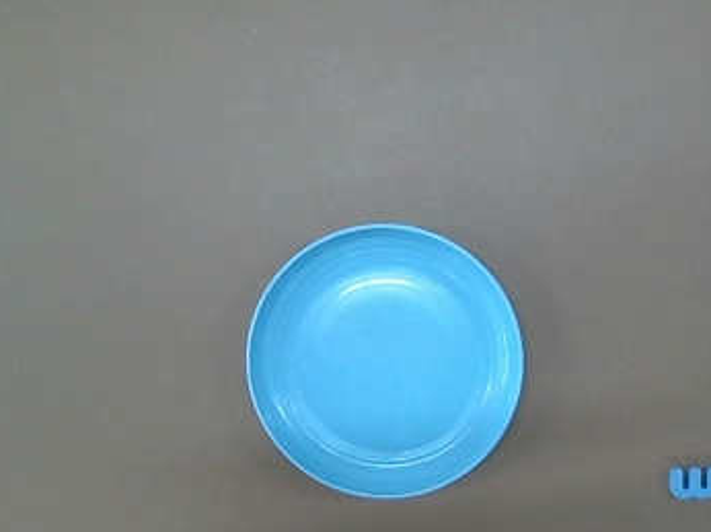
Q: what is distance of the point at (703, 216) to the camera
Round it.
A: 57 cm from the camera.
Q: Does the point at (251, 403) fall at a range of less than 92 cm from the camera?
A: Yes.
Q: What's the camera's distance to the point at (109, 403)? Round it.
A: About 61 cm from the camera.
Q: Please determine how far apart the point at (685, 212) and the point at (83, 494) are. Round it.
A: Around 50 cm, point to point.
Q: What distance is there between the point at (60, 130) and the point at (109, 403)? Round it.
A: About 20 cm.
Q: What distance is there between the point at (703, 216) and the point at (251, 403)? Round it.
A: Looks like 36 cm.
